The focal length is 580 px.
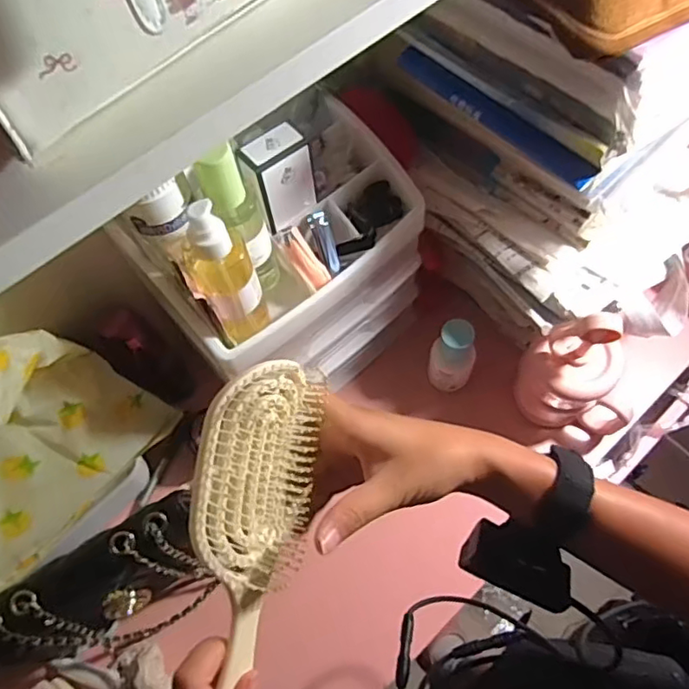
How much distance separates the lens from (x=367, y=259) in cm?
52.3

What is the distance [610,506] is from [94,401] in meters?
0.45

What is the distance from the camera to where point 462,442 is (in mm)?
331

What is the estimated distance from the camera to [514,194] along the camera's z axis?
21.84 inches

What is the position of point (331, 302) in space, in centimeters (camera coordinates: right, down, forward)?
(-1.0, -3.6, 52.5)

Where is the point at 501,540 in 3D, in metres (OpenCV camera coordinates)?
(0.103, 0.128, 0.366)

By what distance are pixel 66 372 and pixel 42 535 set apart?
17.2cm

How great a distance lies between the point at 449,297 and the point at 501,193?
175 millimetres

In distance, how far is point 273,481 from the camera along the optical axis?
320mm

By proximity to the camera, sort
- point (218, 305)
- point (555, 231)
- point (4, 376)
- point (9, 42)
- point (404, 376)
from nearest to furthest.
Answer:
point (9, 42), point (4, 376), point (218, 305), point (555, 231), point (404, 376)

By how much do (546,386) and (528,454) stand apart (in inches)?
9.98

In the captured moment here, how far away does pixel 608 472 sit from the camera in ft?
2.08

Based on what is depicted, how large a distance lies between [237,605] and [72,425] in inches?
12.59

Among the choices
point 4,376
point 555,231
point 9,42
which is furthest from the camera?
point 555,231

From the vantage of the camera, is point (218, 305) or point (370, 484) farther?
point (218, 305)

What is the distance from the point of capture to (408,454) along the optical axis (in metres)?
0.32

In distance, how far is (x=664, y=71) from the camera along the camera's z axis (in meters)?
0.48

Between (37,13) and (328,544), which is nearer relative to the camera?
(37,13)

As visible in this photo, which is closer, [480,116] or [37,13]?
[37,13]

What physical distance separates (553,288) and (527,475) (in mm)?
247

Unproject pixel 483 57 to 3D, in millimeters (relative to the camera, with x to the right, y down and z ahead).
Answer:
(114, -231, 478)

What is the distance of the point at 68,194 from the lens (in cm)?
22.8

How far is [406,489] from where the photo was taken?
12.40 inches
